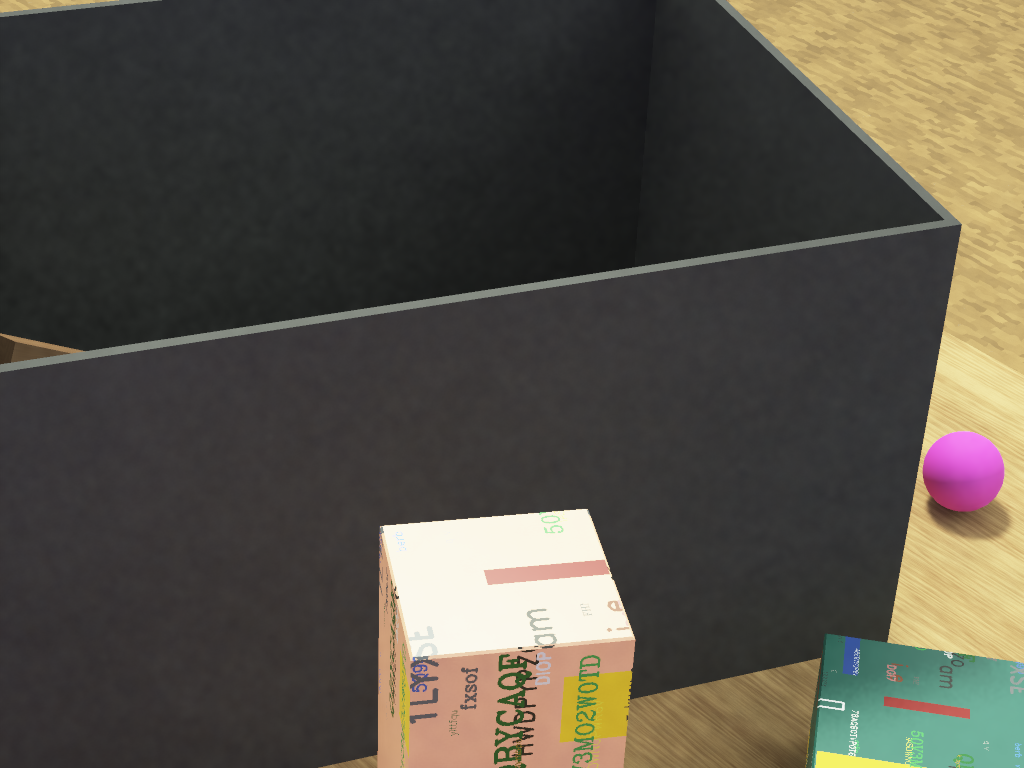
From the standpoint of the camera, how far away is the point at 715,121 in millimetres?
1070

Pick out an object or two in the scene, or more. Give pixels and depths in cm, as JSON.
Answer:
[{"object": "ball", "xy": [963, 471], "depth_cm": 105.6}]

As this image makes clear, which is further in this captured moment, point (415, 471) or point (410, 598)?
point (415, 471)

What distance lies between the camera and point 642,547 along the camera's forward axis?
0.908m

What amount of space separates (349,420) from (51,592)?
129mm

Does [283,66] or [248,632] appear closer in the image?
[248,632]

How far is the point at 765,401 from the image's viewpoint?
34.94 inches

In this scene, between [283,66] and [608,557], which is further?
[283,66]

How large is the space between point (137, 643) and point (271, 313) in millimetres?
326

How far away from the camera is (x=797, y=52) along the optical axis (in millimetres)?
3610

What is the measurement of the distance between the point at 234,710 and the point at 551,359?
19.5 cm

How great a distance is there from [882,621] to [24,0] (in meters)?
2.947

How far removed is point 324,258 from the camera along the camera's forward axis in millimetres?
1130

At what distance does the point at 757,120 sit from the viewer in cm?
102.5

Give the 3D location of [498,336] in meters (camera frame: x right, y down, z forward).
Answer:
(-0.005, -0.018, 0.822)

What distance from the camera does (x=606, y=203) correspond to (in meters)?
1.173

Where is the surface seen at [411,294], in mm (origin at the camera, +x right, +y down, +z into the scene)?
(-54, -48, 1161)

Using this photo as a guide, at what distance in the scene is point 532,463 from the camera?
2.829ft
